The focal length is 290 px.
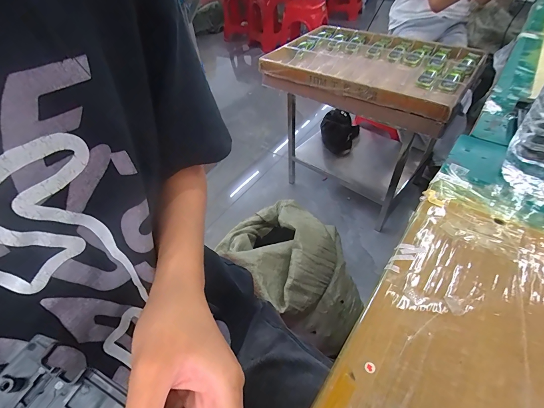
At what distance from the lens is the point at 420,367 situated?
175 mm

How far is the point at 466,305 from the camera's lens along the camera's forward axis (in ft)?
0.64

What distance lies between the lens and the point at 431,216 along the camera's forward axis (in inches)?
9.93

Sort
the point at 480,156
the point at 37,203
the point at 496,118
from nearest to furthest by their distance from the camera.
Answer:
the point at 37,203, the point at 480,156, the point at 496,118

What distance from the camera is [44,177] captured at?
0.17 metres

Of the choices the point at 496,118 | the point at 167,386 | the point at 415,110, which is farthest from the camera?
the point at 415,110

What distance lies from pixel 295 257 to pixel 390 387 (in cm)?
56.2

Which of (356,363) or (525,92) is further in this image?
(525,92)

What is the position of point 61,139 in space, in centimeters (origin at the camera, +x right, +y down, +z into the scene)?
(-11.9, -3.6, 16.7)

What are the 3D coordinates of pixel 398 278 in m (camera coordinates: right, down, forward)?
(0.093, 0.055, 0.216)

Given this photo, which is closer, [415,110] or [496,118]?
[496,118]

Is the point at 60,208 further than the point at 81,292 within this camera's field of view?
No

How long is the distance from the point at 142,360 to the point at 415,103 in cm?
84.9

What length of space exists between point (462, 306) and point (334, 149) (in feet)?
3.89

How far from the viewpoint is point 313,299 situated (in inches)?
28.98

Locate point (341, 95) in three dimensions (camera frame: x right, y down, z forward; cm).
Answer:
(21.5, -33.7, 91.3)

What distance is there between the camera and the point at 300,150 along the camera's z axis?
1651 mm

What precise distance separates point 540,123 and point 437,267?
0.531 feet

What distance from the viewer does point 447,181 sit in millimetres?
285

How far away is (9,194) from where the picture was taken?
0.16 m

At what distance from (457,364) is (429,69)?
99.3 cm

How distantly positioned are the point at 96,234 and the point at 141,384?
4.57 inches

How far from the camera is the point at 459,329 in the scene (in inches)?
7.36
